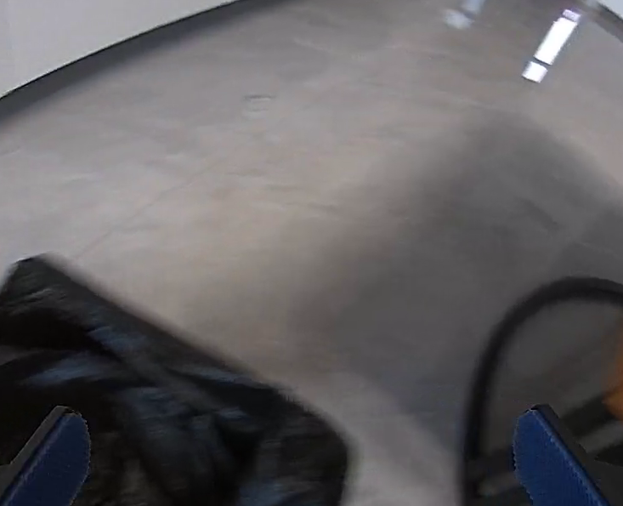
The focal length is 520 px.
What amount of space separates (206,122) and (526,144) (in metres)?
0.726

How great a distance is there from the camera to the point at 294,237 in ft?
2.542

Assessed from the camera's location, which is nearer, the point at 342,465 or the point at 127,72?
the point at 342,465

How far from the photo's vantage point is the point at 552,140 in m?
1.190

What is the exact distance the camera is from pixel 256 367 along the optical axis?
635 mm

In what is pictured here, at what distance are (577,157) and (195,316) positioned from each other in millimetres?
1023

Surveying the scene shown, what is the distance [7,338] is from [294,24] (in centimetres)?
101.2

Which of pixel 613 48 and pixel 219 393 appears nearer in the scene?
pixel 219 393

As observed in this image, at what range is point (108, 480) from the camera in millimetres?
469

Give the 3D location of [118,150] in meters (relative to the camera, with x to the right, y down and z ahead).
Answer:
(-0.305, -0.166, 0.787)

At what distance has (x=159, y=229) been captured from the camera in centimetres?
71.9

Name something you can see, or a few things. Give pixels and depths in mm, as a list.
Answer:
- grey floor tiles (269, 178): 833 mm

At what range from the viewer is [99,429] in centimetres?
46.3

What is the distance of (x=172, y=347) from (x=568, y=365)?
661 mm

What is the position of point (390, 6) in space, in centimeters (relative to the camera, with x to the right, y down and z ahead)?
(22.5, -70.7, 138.1)

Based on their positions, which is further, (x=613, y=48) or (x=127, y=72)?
(x=613, y=48)

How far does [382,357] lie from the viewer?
0.692 meters

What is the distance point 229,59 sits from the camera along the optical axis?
100.6 cm
